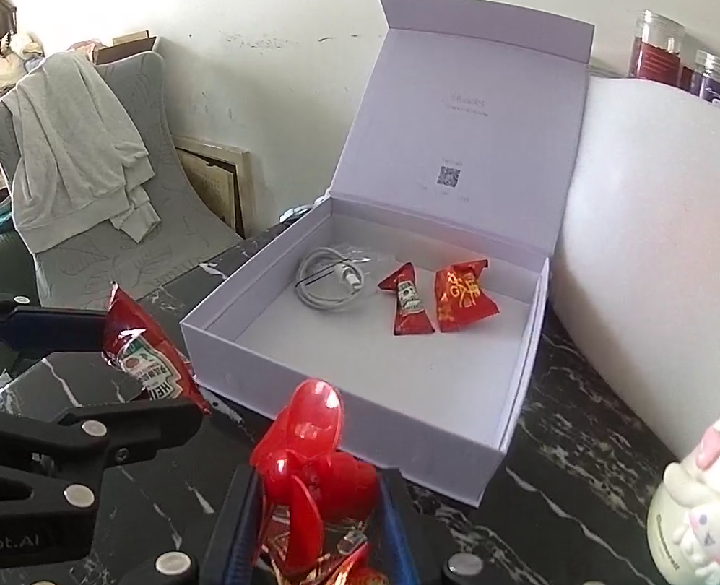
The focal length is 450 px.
Q1. Depth to the spot at pixel [129, 193], please.
A1. 34.5 inches.

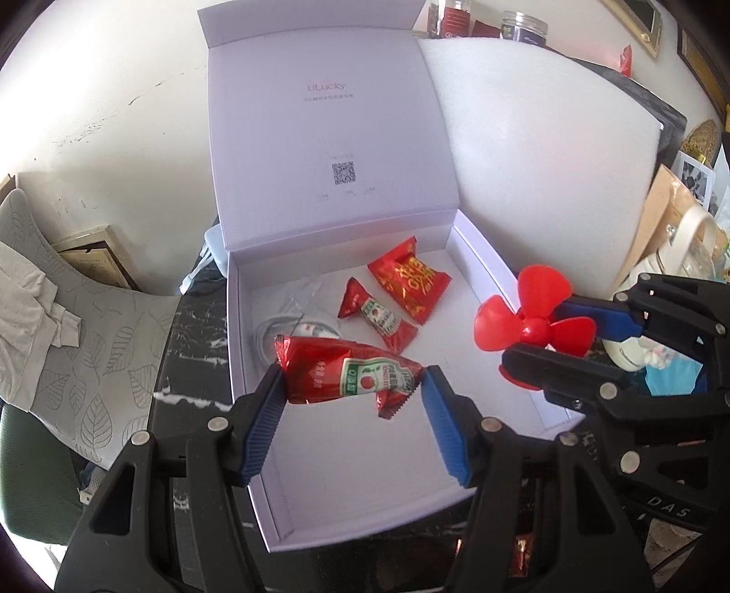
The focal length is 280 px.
Q2. Depth to the spot at pixel [277, 155], please.
A2. 8.3 inches.

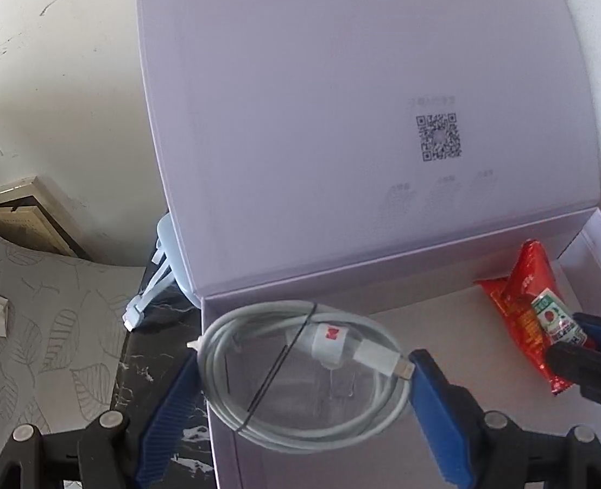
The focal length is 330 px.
Q3. Depth to the spot at pixel [475, 155], please.
A3. 4.9 inches.

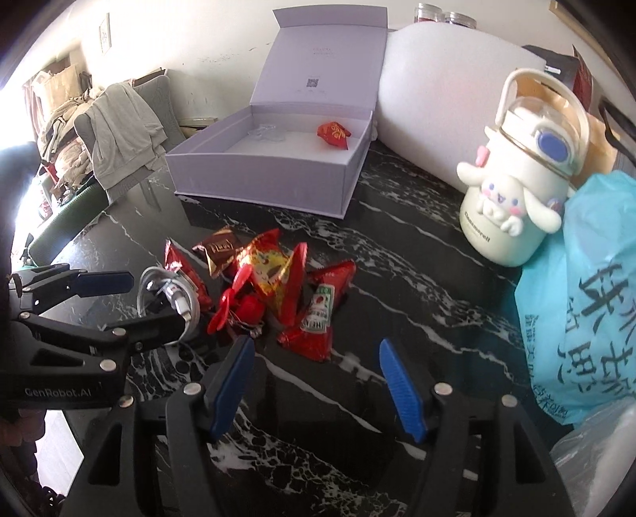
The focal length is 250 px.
Q4. Depth to the spot at pixel [152, 248], please.
A4. 8.4 inches.

